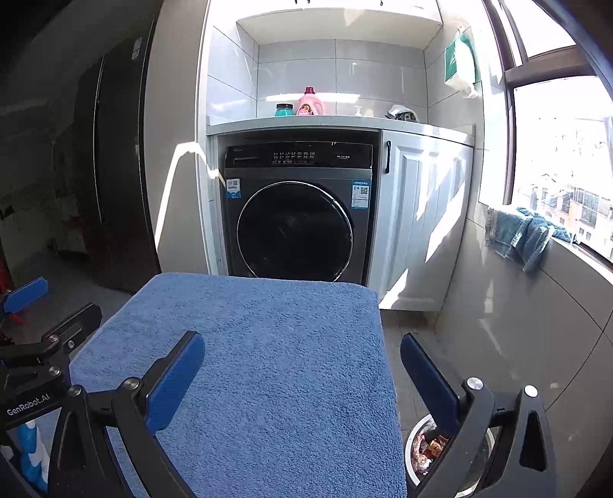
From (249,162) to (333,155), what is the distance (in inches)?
12.84

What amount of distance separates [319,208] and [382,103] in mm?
957

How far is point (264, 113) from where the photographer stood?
4.271 feet

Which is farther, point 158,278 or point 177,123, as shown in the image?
point 177,123

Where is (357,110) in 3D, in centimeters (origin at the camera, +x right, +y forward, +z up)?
(33.9, 120.2, 96.5)

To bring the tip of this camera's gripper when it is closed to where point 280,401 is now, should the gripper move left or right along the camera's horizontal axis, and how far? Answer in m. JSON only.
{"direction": "left", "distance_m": 0.032}

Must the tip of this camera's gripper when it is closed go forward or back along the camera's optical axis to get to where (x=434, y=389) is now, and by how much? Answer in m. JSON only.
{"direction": "back", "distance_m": 0.057}

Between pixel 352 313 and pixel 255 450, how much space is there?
12.72 inches

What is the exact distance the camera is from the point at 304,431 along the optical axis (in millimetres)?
245

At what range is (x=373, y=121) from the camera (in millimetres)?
724

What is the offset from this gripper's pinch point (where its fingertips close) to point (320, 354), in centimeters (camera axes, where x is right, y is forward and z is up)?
(2.7, 24.1, -10.7)

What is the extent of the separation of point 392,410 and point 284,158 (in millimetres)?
840

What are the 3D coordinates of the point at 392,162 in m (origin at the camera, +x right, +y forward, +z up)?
(0.339, 0.782, 0.394)

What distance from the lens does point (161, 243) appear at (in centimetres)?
100.8

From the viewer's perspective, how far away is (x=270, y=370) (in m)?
0.338

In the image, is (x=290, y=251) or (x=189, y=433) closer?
(x=189, y=433)

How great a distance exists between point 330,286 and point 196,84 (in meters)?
0.922

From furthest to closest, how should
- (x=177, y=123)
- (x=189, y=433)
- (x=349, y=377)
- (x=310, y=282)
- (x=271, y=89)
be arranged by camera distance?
(x=271, y=89) → (x=177, y=123) → (x=310, y=282) → (x=349, y=377) → (x=189, y=433)

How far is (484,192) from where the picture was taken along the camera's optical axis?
0.672 meters

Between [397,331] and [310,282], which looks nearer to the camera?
[310,282]

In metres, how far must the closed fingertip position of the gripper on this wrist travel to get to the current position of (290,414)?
0.211

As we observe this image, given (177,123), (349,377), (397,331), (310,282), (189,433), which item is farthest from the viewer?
(397,331)

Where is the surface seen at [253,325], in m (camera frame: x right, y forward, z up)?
(-0.094, 0.436, -0.111)

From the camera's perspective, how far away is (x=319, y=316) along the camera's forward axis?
18.10 inches

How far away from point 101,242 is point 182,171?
38.64 inches

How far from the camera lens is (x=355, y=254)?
0.935m

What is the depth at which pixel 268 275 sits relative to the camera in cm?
103.4
